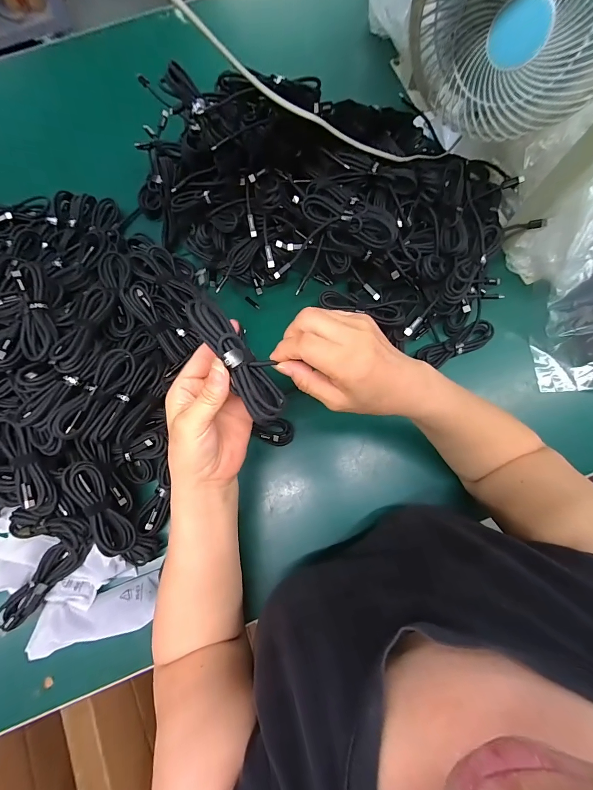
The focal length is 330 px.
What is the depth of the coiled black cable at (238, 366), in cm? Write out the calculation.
Opposite edges: (194, 299), (276, 420)
True size ~ 11.4 cm
Size in the image = sqrt((276 - 194)**2 + (420 - 299)**2) = 146 px
Depth = focal length * true size / size in the image = 330 * 11.4 / 146 = 25.8 cm
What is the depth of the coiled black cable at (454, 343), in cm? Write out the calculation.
Opposite edges: (419, 360), (491, 324)
True size ~ 10.9 cm
Size in the image = sqrt((491 - 419)**2 + (360 - 324)**2) = 80 px
Depth = focal length * true size / size in the image = 330 * 10.9 / 80 = 45.0 cm
